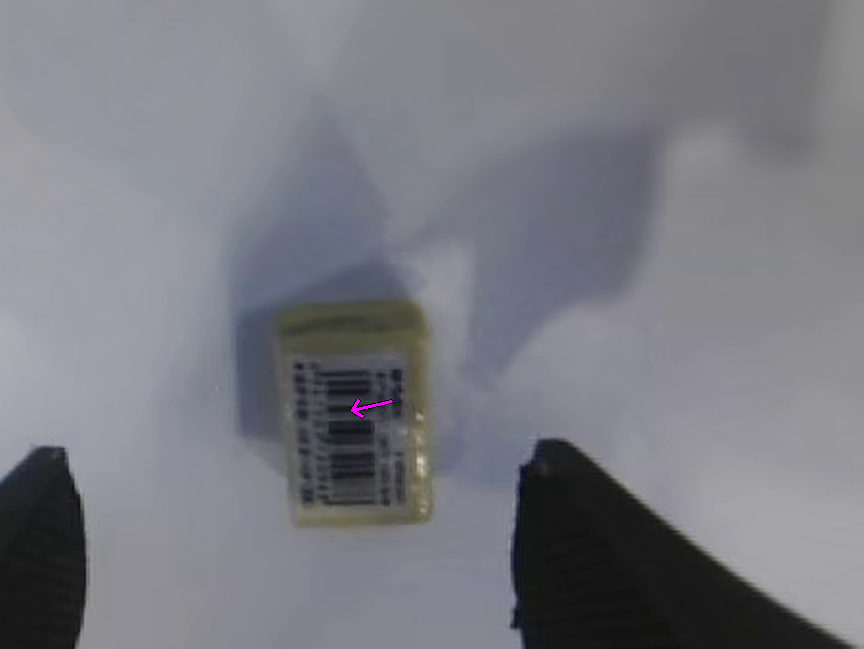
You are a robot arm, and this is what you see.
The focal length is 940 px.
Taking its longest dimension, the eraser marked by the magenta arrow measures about 1.3 in.
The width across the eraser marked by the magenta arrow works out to 0.9 in.
